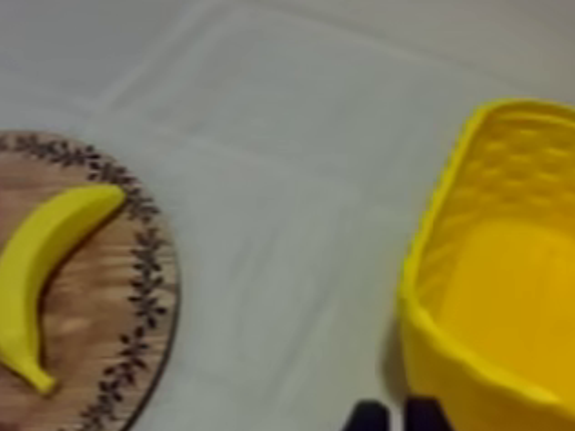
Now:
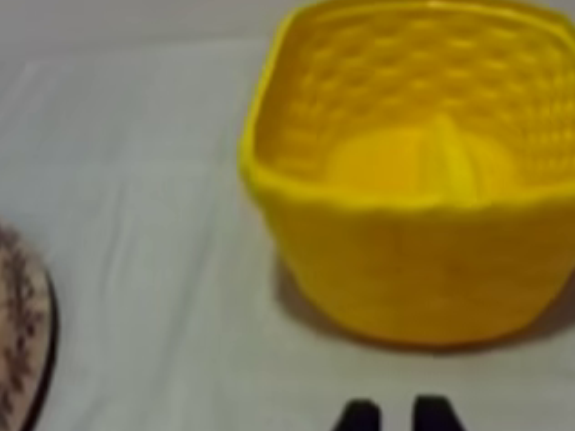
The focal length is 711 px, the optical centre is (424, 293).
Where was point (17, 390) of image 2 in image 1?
[129, 382]
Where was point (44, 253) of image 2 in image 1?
[178, 234]
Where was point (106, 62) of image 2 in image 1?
[278, 27]
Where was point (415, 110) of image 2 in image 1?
[557, 215]
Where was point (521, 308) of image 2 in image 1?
out of view
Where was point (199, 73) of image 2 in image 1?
[366, 80]
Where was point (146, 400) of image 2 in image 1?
[243, 430]
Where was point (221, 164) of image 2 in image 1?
[364, 200]
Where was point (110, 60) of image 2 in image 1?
[283, 27]
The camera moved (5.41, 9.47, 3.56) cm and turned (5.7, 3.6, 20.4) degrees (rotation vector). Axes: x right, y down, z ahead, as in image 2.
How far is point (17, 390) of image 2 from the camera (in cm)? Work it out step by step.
Match in image 1: (129, 382)
Lens distortion: too large to triangulate
Depth ≈ 31.8 cm
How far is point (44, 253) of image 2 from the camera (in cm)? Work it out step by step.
Match in image 1: (178, 234)
Lens distortion: too large to triangulate
Depth ≈ 40.1 cm
